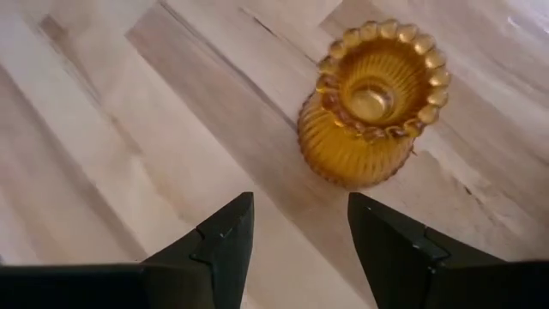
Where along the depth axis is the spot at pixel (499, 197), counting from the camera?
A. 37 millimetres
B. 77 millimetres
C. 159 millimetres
C.
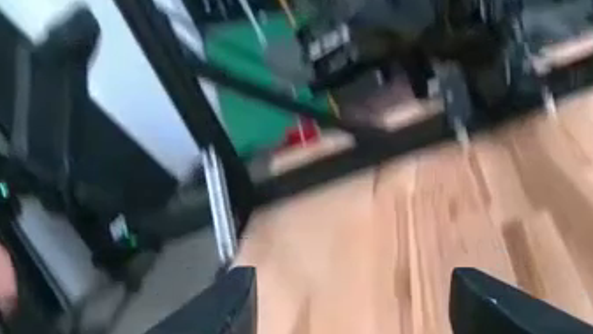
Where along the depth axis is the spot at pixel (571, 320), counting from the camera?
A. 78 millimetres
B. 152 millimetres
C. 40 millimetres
A.
